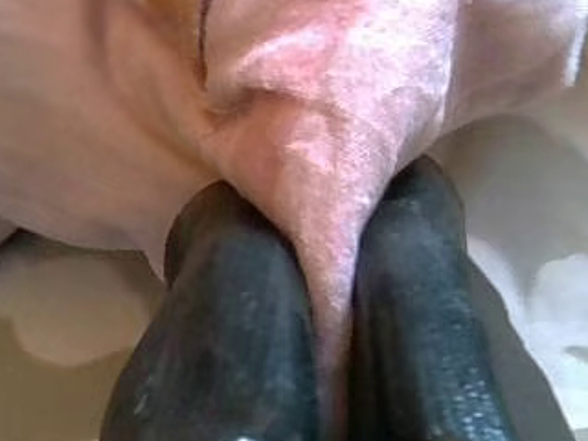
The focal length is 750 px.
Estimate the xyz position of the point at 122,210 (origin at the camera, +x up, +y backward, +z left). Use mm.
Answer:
(1, -115, 27)

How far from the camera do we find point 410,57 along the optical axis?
0.234ft

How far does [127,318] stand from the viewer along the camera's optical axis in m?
0.13

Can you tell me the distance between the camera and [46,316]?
13.8cm

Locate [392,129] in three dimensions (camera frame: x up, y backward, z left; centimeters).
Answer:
(0.9, -7.0, -0.9)

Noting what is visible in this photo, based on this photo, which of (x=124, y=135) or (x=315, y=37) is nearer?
(x=315, y=37)

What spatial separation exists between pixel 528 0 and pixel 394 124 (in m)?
0.02

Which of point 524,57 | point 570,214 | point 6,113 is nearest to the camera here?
point 524,57

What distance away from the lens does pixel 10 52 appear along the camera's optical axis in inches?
4.07

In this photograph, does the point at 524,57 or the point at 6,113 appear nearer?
the point at 524,57

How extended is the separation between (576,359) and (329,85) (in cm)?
9.3

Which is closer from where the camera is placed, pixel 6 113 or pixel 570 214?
pixel 6 113

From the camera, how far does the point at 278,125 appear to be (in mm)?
71

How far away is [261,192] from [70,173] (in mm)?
54

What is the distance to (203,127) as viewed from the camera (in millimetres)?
87

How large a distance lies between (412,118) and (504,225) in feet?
0.27

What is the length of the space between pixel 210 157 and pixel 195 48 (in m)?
0.01

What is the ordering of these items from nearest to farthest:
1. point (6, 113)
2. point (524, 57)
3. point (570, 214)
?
point (524, 57) < point (6, 113) < point (570, 214)

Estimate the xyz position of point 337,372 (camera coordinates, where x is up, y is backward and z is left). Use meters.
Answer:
(-0.013, -0.063, -0.004)

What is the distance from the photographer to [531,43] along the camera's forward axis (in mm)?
84

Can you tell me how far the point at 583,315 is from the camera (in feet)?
0.46

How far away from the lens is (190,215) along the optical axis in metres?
0.08
